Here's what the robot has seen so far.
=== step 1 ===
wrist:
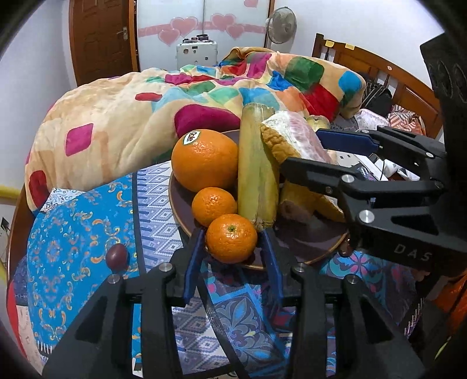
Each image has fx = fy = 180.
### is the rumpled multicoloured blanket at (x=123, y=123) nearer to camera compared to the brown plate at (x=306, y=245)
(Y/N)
N

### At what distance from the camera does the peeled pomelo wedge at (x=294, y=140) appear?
about 12.0 centimetres

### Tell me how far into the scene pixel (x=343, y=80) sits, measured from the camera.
about 43.8 centimetres

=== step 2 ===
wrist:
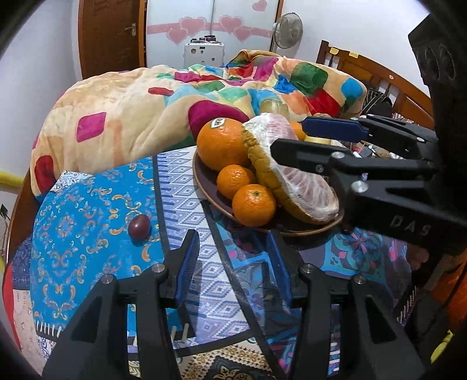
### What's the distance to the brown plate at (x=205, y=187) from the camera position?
about 17.1 centimetres

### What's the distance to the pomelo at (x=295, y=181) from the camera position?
about 13.0 centimetres

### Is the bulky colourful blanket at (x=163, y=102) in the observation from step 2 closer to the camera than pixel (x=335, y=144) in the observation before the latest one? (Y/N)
N

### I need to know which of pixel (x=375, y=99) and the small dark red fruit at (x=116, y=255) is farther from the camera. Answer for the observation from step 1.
pixel (x=375, y=99)

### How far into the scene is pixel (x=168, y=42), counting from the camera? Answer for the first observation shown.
about 126.5 centimetres

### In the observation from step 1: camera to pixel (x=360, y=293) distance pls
about 5.2 centimetres

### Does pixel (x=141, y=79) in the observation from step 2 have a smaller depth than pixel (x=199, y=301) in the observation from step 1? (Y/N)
N

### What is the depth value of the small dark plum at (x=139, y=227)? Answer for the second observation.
about 14.0 centimetres

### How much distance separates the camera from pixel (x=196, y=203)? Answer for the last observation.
about 17.7 centimetres

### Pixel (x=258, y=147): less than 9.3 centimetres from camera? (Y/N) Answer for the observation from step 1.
N

